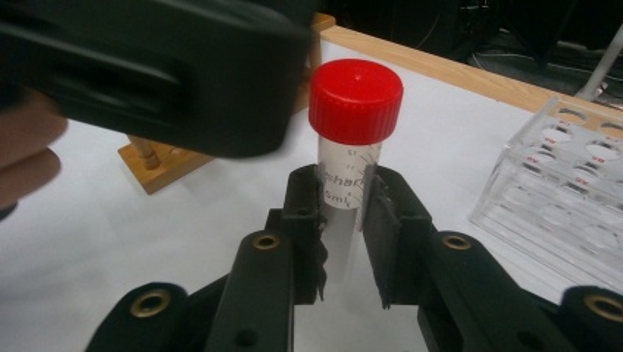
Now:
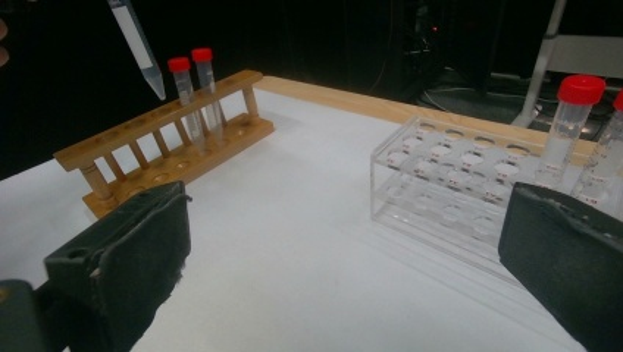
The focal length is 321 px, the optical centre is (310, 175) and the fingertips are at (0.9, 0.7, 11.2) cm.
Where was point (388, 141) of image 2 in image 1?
[524, 131]
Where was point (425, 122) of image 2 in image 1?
[568, 108]
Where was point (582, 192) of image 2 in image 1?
out of view
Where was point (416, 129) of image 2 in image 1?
[556, 117]
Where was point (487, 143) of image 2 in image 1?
out of view
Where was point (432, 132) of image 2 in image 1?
[582, 124]
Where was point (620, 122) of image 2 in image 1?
out of view
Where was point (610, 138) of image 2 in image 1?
out of view
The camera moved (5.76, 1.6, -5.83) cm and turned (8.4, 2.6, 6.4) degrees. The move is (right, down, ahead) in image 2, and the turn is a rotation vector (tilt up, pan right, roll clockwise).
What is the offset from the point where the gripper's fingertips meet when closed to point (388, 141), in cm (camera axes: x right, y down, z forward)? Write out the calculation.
Same point in image 1: (524, 131)
Lens distortion: small
Without the rotation = (524, 131) rotated by (-8.4, -2.6, -6.4) degrees = (497, 157)
Shift in x = 497 - 388 = 109 px
Pixels from centre = 497 - 310 = 187 px
Depth = (focal length × move right - pixels from centre × move ahead) / shift = (321 × 5.76 - 187 × (-5.83)) / 109 = (1848.96 - (-1090.21)) / 109 = 2939.17 / 109 = 27.0 cm
Right of the camera = (x - centre x) × depth / focal length = (388 - 310) × 27.0 / 321 = 6.6 cm
Down from the camera = (y - centre y) × depth / focal length = (141 - 175) × 27.0 / 321 = -2.9 cm
Offset = (right, down, depth) - fingertips = (6.6, -2.9, 27.0) - (0.9, 0.7, 11.2) = (5.7, -3.6, 15.8) cm
Between the fingers? no
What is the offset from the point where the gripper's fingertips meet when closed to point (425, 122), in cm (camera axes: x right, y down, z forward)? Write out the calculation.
Same point in image 1: (568, 108)
Lens distortion: small
Without the rotation = (568, 108) rotated by (-8.4, -2.6, -6.4) degrees = (533, 132)
Shift in x = 533 - 425 = 108 px
Pixels from centre = 533 - 310 = 223 px
Depth = (focal length × move right - pixels from centre × move ahead) / shift = (321 × 5.76 - 223 × (-5.83)) / 108 = (1848.96 - (-1300.09)) / 108 = 3149.05 / 108 = 29.2 cm
Right of the camera = (x - centre x) × depth / focal length = (425 - 310) × 29.2 / 321 = 10.5 cm
Down from the camera = (y - centre y) × depth / focal length = (122 - 175) × 29.2 / 321 = -4.8 cm
Offset = (right, down, depth) - fingertips = (10.5, -4.8, 29.2) - (0.9, 0.7, 11.2) = (9.6, -5.5, 18.0) cm
Between the fingers? no
